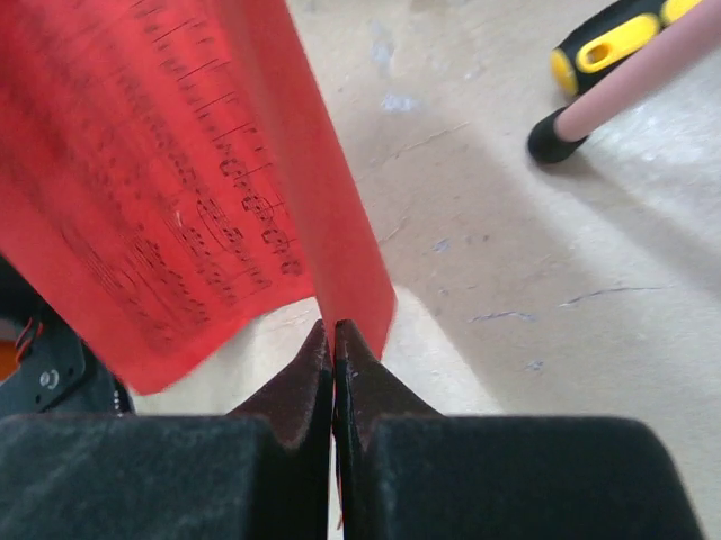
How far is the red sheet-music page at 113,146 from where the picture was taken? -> 21.2 centimetres
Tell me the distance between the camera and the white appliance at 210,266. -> I don't see the white appliance anywhere in the frame.
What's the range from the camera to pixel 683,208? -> 19.8 centimetres
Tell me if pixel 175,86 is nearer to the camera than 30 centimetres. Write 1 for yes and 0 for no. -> 1
